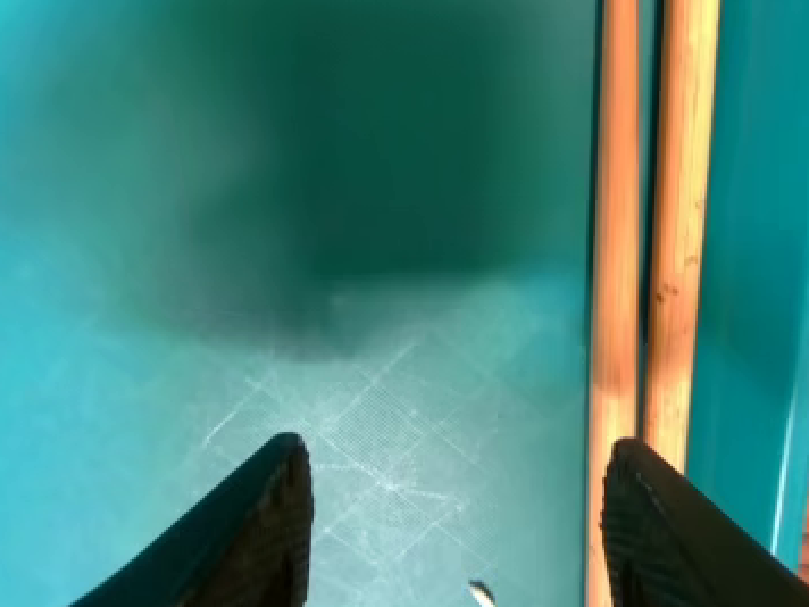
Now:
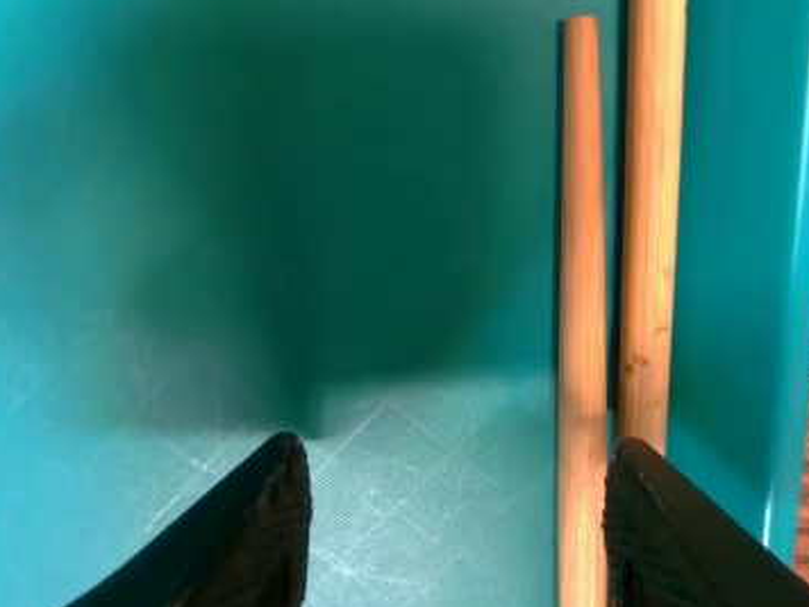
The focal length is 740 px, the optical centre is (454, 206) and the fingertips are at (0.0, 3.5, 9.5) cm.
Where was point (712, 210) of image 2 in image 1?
[742, 147]
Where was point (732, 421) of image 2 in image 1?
[758, 348]
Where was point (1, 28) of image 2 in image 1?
out of view
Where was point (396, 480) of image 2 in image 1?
[436, 402]
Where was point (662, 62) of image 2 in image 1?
[698, 4]
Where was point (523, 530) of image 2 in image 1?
[556, 451]
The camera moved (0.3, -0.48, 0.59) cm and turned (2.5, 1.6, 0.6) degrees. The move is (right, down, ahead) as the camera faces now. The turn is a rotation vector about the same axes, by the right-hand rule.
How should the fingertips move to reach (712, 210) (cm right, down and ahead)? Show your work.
In image 1: (742, 147)
Lens distortion: small
Without the rotation = (742, 147) rotated by (-2.5, -1.6, -0.6) degrees = (717, 177)
Disparity in y = 177 − 210 = -33 px
Pixels from centre = 177 − 206 = -29 px
Depth = (focal length × move down − pixels from centre × move ahead) ÷ disparity = (740 × (-0.48) − (-29) × 0.59) ÷ (-33) = (-355.2 − (-17.11)) ÷ (-33) = -338.09 ÷ (-33) = 10.2 cm
Right of the camera = (x − centre x) × depth ÷ focal length = (712 − 454) × 10.2 ÷ 740 = 3.6 cm
Down from the camera = (y − centre y) × depth ÷ focal length = (210 − 206) × 10.2 ÷ 740 = 0.1 cm
Offset = (right, down, depth) − fingertips = (3.6, 0.1, 10.2) − (0.0, 3.5, 9.5) = (3.6, -3.4, 0.7) cm
Is that point where the fingertips would close? no
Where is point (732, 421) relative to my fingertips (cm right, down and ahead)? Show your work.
In image 1: (758, 348)
Lens distortion: small
Without the rotation = (758, 348) rotated by (-2.5, -1.6, -0.6) degrees = (738, 377)
Disparity in y = 377 − 421 = -44 px
Pixels from centre = 377 − 206 = 171 px
Depth = (focal length × move down − pixels from centre × move ahead) ÷ disparity = (740 × (-0.48) − 171 × 0.59) ÷ (-44) = (-355.2 − 100.89) ÷ (-44) = -456.09 ÷ (-44) = 10.4 cm
Right of the camera = (x − centre x) × depth ÷ focal length = (732 − 454) × 10.4 ÷ 740 = 3.9 cm
Down from the camera = (y − centre y) × depth ÷ focal length = (421 − 206) × 10.4 ÷ 740 = 3.0 cm
Offset = (right, down, depth) − fingertips = (3.9, 3.0, 10.4) − (0.0, 3.5, 9.5) = (3.9, -0.5, 0.9) cm
Is that point where the fingertips would close? maybe
